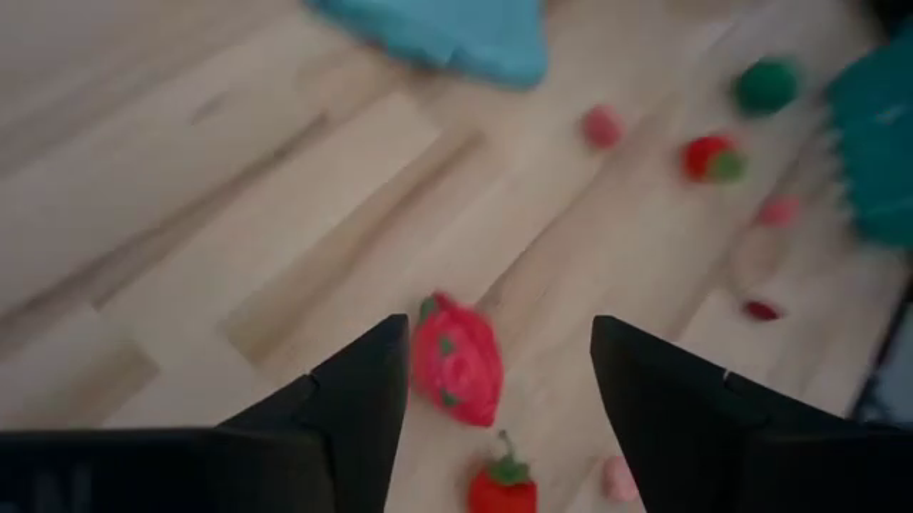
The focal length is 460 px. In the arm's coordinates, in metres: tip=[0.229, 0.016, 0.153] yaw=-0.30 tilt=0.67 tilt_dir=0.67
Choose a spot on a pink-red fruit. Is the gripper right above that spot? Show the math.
Pink-red fruit: pixel (457, 355)
Going straight down, the gripper lands at: (357, 346)
Offset right in the picture ≈ 0.043 m
Offset up in the picture ≈ -0.004 m
Picture right, in the arm's axes = (cos(yaw), sin(yaw)) = (cos(-0.30), sin(-0.30)) = (0.955, -0.296)
Picture up, in the arm's axes = (-sin(yaw), cos(yaw)) = (0.296, 0.955)
Move = offset right · picture right + offset up · picture up = 0.043 · (0.955, -0.296) + (-0.004) · (0.296, 0.955) = (0.040, -0.017) m
Target = tip + move = (0.229, 0.016) + (0.040, -0.017) = (0.269, -0.001) m
Distance to move = √(0.040² + (-0.017)²) = 0.043 m
Lined up (within 0.02 m)? 0.043 ≥ 0.02, so no
